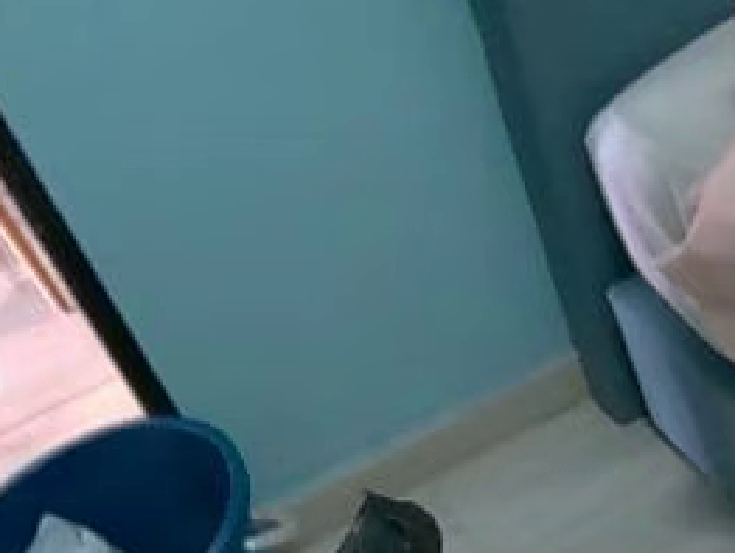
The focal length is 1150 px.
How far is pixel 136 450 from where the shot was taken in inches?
43.59

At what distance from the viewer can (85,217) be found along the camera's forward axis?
3.572 feet

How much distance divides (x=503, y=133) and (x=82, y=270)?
17.02 inches

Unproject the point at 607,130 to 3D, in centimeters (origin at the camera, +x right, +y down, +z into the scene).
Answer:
(21.0, -12.6, 100.1)

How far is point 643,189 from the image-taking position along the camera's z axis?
942mm

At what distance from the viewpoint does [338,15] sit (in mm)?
1075

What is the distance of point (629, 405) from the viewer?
1257 millimetres

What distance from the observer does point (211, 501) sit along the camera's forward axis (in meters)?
1.097

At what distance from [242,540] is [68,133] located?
38.7cm

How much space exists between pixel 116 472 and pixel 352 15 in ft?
1.581

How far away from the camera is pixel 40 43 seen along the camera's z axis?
101.5cm

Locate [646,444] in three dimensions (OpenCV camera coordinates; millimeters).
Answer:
(314, 187, 1251)

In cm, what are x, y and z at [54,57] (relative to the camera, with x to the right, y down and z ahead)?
(-25.8, -18.0, 102.3)

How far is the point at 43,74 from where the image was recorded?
102.6 cm

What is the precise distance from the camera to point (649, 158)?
93.6cm
